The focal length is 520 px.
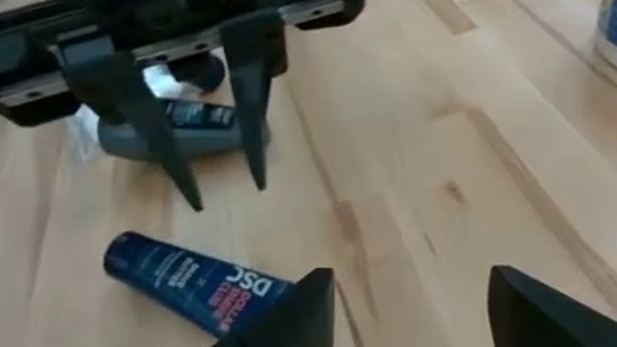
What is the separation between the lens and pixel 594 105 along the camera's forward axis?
32.8 cm

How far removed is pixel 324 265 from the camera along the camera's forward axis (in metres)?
0.288

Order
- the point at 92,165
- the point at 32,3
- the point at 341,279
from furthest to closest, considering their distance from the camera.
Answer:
1. the point at 32,3
2. the point at 92,165
3. the point at 341,279

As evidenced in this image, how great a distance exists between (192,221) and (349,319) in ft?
0.427

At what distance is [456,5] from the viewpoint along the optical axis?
1.510 feet

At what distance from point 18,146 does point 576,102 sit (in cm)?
43.2

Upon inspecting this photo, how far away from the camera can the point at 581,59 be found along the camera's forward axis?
14.41 inches

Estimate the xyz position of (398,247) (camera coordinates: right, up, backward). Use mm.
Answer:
(51, -42, -284)

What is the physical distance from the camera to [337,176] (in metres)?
0.337

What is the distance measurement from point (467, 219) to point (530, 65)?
0.157 m

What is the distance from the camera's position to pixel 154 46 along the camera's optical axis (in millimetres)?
258

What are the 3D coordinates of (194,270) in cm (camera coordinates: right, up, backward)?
(-5.9, -5.1, -28.0)

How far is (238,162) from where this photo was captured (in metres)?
0.371

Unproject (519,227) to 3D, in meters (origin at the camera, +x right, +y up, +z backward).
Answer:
(0.117, -0.030, -0.273)

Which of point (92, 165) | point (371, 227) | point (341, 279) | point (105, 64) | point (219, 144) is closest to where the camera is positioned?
point (105, 64)

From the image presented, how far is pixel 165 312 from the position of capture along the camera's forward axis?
0.955 feet

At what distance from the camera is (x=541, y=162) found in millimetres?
304

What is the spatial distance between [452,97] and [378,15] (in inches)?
5.82

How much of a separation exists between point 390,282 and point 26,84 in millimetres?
197

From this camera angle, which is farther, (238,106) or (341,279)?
(341,279)

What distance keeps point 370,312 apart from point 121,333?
0.136 m

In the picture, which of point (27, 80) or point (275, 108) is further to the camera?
point (275, 108)
